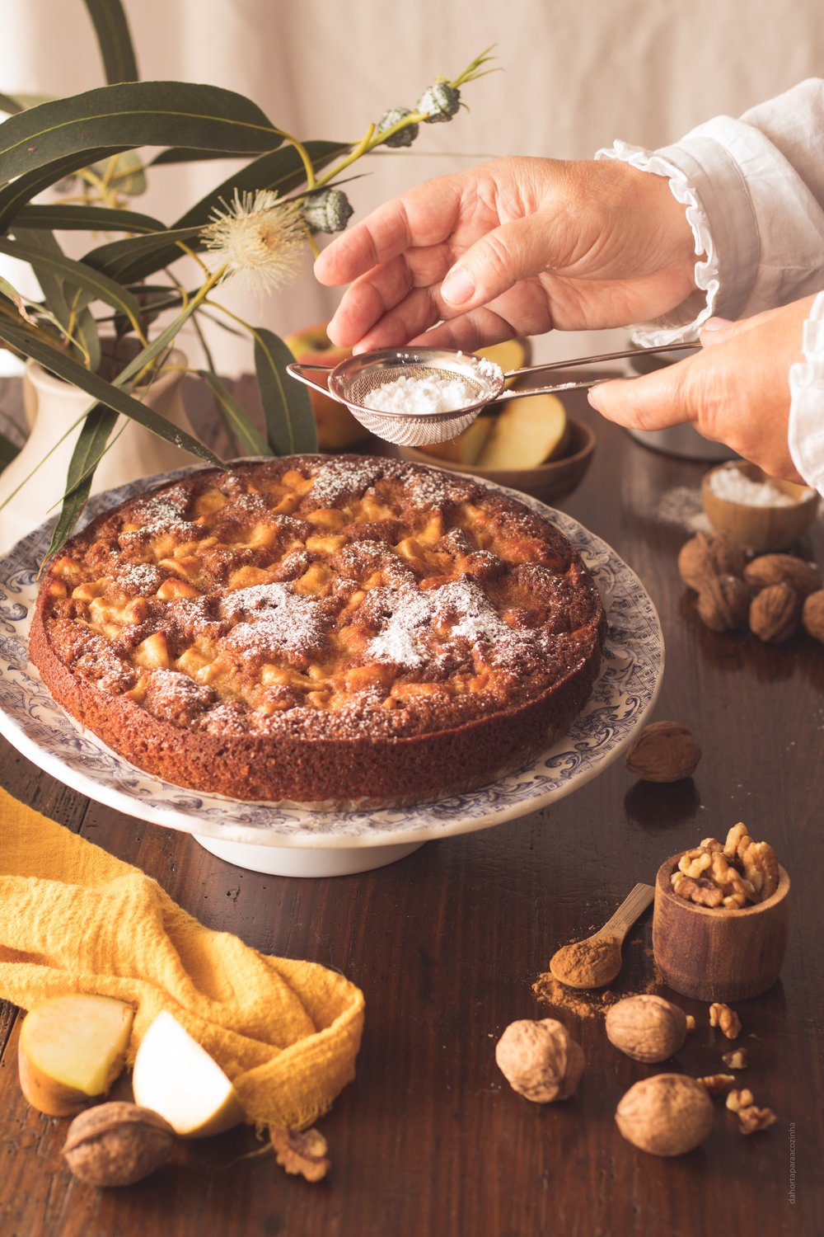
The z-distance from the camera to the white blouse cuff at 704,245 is 80.9 cm.
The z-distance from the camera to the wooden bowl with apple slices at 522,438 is 93.6 cm.
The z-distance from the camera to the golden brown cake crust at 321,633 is 71.8 cm.
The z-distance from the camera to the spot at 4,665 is 72.5 cm.
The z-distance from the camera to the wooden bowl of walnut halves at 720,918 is 65.0 cm.
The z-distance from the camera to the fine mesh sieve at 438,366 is 81.5 cm.
